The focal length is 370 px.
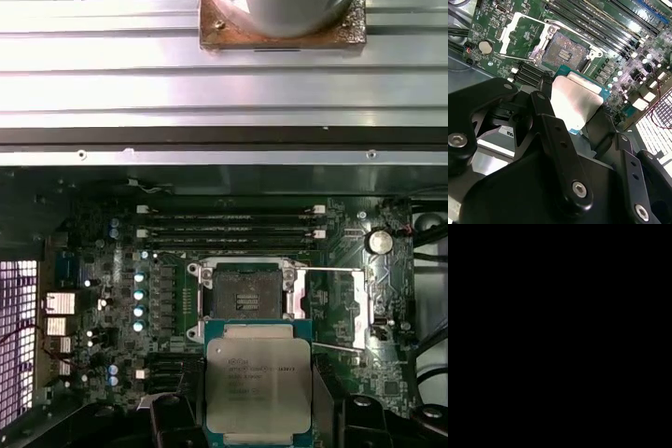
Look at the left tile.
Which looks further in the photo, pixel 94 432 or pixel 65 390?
pixel 65 390

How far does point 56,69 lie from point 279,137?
28.5cm

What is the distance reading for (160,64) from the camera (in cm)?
35.6

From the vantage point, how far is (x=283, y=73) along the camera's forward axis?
0.349m

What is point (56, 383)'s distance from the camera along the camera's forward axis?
0.303 m

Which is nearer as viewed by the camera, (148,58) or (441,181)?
(441,181)

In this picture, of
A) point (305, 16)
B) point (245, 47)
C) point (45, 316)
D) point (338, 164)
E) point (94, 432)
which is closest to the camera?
point (94, 432)

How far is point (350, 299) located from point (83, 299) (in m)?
0.225

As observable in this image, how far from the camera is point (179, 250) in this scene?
0.322 metres

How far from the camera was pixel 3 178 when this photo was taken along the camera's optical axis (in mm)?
192

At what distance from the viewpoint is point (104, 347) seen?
312 millimetres

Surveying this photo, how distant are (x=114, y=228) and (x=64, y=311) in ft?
0.254

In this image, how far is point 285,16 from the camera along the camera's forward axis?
1.055 feet

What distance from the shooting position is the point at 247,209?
321 mm

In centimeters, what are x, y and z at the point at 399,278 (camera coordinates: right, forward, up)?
(15.1, 31.1, -4.7)

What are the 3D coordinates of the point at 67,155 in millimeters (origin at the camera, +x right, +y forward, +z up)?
(-75, 179, 33)

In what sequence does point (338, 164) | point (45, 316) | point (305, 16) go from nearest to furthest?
point (338, 164) < point (45, 316) < point (305, 16)

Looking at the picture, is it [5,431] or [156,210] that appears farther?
[156,210]

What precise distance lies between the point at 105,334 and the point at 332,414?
241 millimetres

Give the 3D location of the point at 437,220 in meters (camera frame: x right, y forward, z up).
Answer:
(0.194, 0.328, 0.004)

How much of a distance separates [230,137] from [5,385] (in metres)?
0.226

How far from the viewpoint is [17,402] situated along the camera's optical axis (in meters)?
0.265

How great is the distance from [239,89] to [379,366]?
27.7 centimetres
